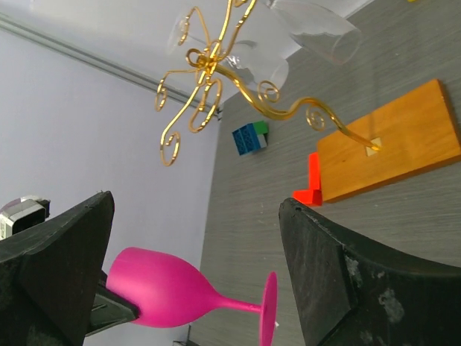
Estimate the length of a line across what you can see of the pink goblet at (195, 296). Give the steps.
Real size: about 17.4 cm
Edges: (106, 280), (276, 311)
Size in the image = sqrt((276 - 106)^2 + (311 - 280)^2) = 173 px
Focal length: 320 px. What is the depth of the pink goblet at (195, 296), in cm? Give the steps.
Distance from the camera = focal length * real size / size in the image = 320 * 17.4 / 173 = 32.2 cm
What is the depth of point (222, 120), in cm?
102.2
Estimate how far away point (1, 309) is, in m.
0.07
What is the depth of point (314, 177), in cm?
59.1
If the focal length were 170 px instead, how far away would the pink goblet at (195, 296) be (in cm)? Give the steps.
Distance from the camera = focal length * real size / size in the image = 170 * 17.4 / 173 = 17.1 cm
